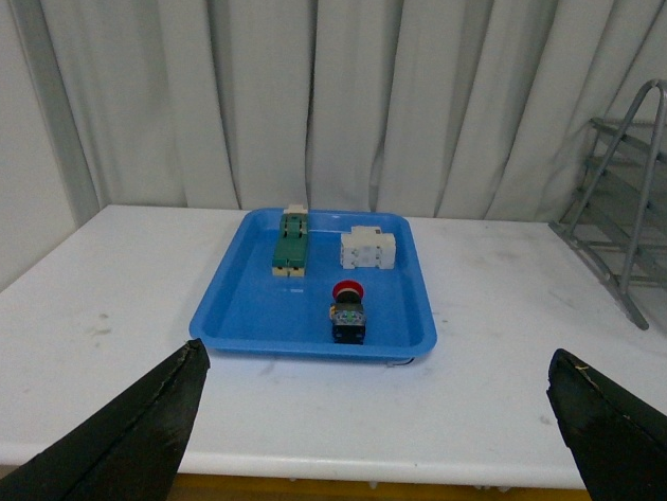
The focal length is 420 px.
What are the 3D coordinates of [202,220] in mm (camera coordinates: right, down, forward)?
(-223, -50, 721)

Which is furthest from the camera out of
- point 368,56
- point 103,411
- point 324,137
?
point 324,137

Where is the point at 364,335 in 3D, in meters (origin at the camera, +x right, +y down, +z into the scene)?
(0.034, 0.092, 0.456)

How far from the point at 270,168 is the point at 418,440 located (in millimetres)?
486

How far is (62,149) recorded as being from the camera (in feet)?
2.15

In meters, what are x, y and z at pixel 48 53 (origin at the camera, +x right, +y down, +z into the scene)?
(-0.415, -0.286, 0.613)

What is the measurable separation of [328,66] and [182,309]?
0.39 metres

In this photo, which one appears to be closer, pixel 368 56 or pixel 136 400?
pixel 136 400

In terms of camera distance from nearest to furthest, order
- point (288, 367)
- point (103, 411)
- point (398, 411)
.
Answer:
point (103, 411) < point (398, 411) < point (288, 367)

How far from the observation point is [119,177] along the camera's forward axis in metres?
0.73

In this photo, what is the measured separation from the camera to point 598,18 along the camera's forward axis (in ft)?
1.85

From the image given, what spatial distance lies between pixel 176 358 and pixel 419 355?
14.39 inches

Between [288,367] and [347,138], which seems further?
[347,138]

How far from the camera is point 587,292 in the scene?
22.46 inches

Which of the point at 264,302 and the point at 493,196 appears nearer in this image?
the point at 264,302

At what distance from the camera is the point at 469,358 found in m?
0.46

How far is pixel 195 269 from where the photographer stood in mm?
598

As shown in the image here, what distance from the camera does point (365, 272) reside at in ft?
1.96

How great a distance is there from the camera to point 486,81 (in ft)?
2.01

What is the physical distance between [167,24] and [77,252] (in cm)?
35.3

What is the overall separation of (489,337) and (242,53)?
504 millimetres

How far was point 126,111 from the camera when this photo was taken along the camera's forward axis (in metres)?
0.66

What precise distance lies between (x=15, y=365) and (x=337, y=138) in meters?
0.51
